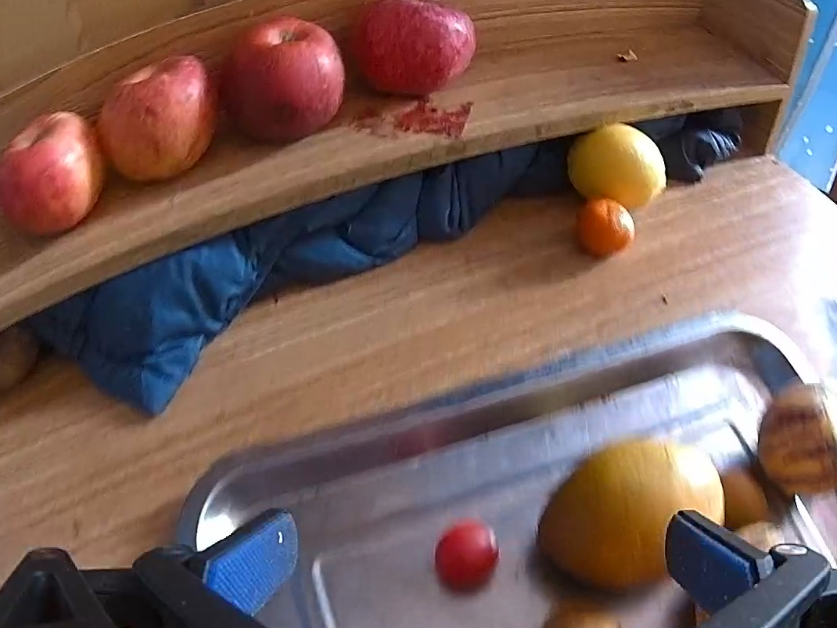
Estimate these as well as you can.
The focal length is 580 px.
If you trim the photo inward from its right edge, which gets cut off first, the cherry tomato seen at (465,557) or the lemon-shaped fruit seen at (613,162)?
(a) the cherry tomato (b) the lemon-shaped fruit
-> b
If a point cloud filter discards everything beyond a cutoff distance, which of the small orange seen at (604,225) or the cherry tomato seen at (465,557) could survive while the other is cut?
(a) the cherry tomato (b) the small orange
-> a
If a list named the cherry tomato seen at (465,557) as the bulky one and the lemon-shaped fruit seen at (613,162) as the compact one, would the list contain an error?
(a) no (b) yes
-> b
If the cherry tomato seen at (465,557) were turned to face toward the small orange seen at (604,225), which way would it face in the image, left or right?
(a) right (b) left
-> a
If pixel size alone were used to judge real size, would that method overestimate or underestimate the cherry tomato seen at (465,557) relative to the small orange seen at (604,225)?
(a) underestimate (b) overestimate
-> b
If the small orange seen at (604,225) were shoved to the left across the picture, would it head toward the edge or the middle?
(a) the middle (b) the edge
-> a
